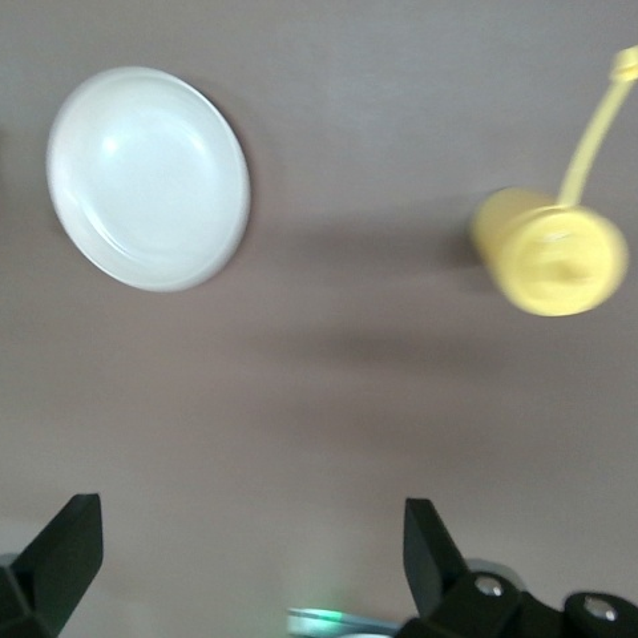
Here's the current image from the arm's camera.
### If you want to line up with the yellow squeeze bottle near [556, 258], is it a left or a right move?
The yellow squeeze bottle near [556, 258]? right.

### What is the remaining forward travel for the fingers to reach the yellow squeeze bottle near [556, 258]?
Close to 13 cm.

